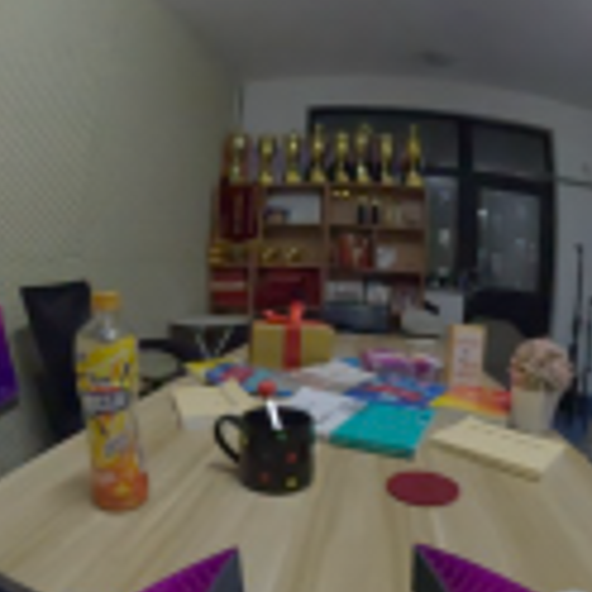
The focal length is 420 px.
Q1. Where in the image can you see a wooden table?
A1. column 322, row 551

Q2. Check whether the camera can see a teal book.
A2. yep

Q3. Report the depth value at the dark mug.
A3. 16.4 inches

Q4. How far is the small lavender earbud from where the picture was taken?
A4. There isn't a small lavender earbud in this view.

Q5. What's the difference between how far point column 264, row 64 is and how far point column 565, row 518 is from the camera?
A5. 120.9 inches

